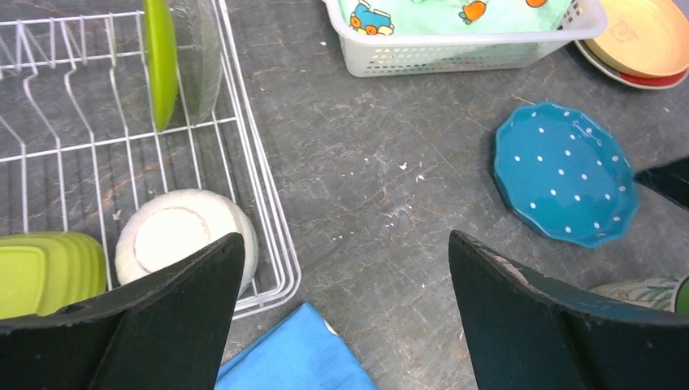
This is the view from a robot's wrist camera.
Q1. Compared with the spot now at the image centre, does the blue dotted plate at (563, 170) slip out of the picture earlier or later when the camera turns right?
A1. Later.

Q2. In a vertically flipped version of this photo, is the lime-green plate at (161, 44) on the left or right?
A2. Left.

